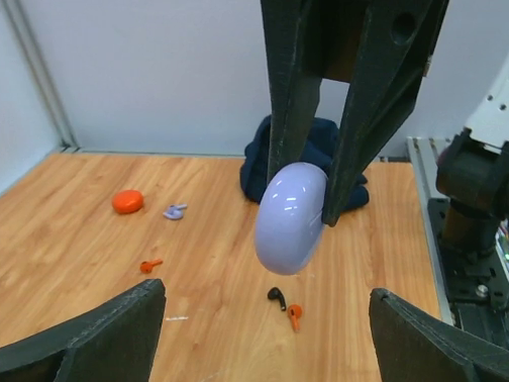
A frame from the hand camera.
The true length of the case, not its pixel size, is 5 cm.
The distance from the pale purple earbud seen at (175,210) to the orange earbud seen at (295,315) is 28 cm.
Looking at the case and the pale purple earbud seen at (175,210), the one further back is the pale purple earbud.
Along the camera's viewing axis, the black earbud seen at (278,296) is 46 cm out.
